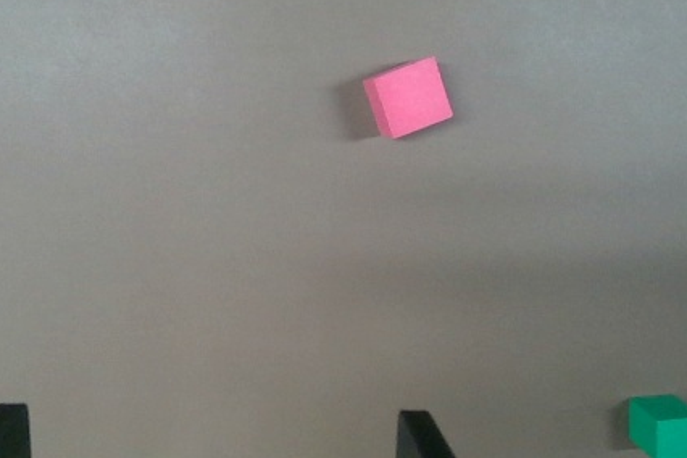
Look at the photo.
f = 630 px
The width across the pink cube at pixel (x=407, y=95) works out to 6.5cm.
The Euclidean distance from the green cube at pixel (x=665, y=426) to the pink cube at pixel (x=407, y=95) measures 43.9cm.
